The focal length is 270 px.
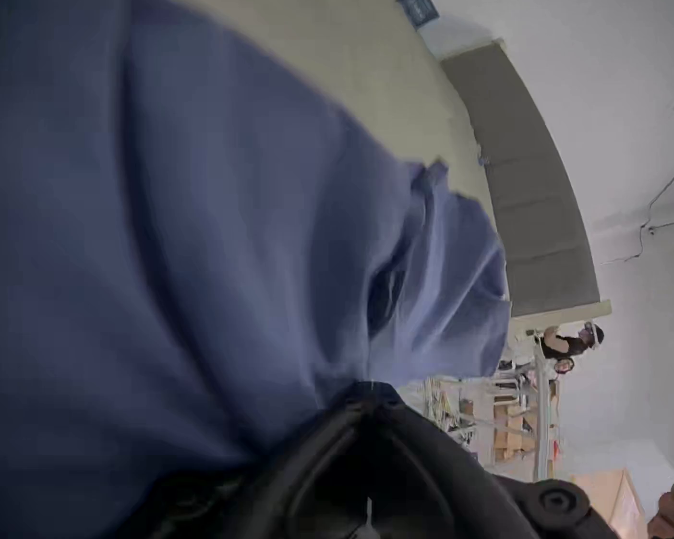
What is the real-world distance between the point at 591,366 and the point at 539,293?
167.98 inches

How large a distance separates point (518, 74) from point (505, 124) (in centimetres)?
28.4

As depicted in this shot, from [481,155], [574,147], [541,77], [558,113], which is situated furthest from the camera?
[574,147]

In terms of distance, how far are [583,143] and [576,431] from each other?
4.26 m

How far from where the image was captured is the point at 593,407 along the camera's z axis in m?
2.56

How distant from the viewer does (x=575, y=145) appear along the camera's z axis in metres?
1.42

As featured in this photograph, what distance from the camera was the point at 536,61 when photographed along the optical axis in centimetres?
85.5

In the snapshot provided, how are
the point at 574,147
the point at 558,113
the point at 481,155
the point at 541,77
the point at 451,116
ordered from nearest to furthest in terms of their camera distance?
the point at 451,116 < the point at 481,155 < the point at 541,77 < the point at 558,113 < the point at 574,147

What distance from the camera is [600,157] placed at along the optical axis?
1470 mm

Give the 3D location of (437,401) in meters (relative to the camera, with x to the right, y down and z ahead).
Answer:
(0.573, 0.790, 1.413)

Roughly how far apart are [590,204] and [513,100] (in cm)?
318.8

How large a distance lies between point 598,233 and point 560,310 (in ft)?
16.26

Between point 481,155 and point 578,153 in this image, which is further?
point 578,153

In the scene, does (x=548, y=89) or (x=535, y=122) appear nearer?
(x=535, y=122)

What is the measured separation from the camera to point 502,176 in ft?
2.32

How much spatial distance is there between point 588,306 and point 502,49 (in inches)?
42.88

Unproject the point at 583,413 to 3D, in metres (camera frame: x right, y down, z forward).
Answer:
(3.769, 2.325, 2.645)

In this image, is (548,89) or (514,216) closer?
(514,216)

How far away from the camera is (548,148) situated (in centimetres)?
62.8

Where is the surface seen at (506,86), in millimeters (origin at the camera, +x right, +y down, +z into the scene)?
(606, -700, 729)

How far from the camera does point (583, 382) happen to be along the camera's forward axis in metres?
2.79

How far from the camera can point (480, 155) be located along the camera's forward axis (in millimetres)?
754

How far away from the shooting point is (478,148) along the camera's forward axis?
2.463 ft
